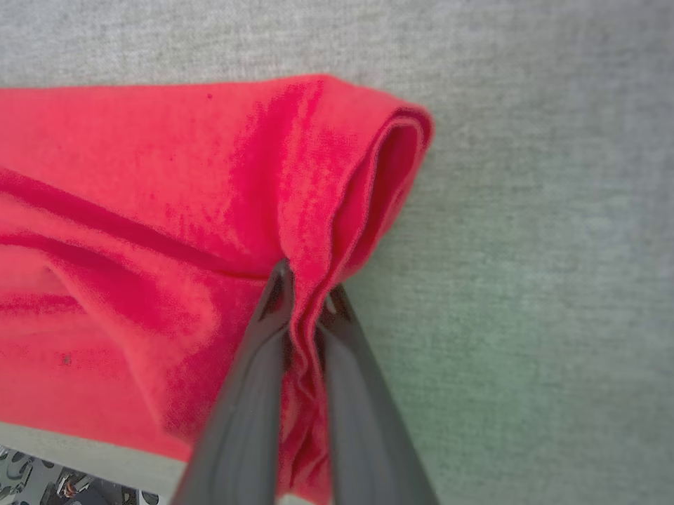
**Depth reading at pixel (359, 294)?**
Roughly 3.8 in.

**How far do you reckon pixel (507, 344) is from pixel (371, 86)?**
It comes to 2.9 in.

**distance camera pixel (460, 485)**
Roughly 4.2 in.

**Pixel (371, 86) — depth?**
Depth: 3.4 in.

